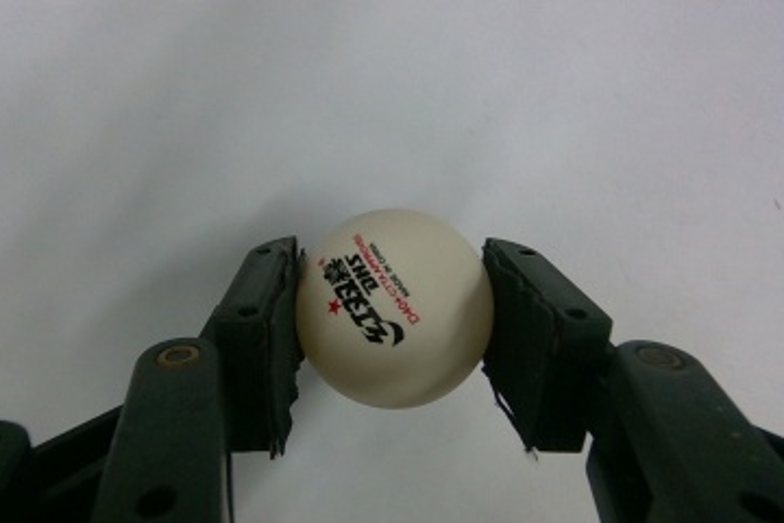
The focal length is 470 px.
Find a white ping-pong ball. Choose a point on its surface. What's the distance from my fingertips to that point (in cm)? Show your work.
Where the fingertips would meet: at (386, 293), depth ≈ 11.4 cm
White ping-pong ball: at (395, 297), depth ≈ 7.3 cm
Forward = object depth - fingertip depth = 7.3 - 11.4 = -4.1 cm
Right of the fingertips ≈ -0.2 cm
Down from the fingertips ≈ -0.2 cm
Total distance = sqrt(forward^2 + right^2 + down^2) = sqrt((-4.1)^2 + (-0.2)^2 + (-0.2)^2) = 4.1 cm
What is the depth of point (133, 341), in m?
0.132
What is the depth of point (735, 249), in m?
0.147
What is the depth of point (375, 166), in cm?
13.5
